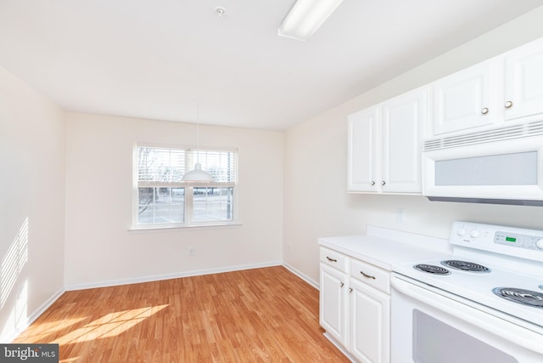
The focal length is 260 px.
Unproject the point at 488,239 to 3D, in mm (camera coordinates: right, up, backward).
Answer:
(1404, -374, -1669)

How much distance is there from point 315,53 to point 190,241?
11.1ft

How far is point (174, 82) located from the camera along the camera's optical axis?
8.50 feet

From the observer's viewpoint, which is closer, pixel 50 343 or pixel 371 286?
pixel 371 286

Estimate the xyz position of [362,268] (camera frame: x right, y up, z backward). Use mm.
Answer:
(708, -671, -1999)

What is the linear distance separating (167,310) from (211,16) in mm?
3009

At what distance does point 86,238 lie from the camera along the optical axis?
144 inches

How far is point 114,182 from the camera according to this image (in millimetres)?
3791

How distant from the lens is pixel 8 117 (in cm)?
236

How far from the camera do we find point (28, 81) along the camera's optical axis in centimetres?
256

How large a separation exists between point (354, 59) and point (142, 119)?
127 inches

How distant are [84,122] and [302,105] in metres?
3.08

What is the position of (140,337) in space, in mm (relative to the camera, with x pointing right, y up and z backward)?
(-1263, -1496, -2482)

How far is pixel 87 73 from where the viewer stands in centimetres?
238

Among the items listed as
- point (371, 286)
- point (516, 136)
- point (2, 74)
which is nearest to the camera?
point (516, 136)

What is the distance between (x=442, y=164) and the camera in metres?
1.72

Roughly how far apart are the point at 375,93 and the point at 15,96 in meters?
3.55

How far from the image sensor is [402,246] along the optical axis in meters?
2.23

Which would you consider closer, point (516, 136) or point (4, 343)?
point (516, 136)

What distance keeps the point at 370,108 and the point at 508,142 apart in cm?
110

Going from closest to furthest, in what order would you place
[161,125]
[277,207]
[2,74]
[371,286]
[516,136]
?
[516,136], [371,286], [2,74], [161,125], [277,207]

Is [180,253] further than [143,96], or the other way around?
[180,253]

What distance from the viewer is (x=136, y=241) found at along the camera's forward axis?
3.90 meters
